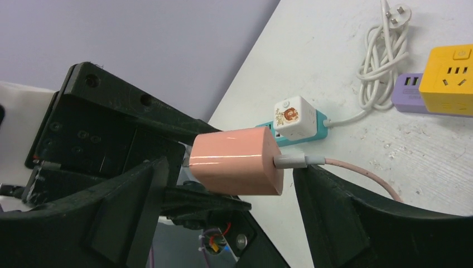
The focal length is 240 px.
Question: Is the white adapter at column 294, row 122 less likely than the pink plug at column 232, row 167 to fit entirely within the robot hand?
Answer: yes

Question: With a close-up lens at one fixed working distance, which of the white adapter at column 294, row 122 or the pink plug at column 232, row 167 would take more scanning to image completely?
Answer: the white adapter

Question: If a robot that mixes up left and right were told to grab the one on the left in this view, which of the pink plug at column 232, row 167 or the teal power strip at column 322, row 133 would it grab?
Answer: the teal power strip

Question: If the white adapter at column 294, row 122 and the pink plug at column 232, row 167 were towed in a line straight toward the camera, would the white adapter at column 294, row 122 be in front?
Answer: no

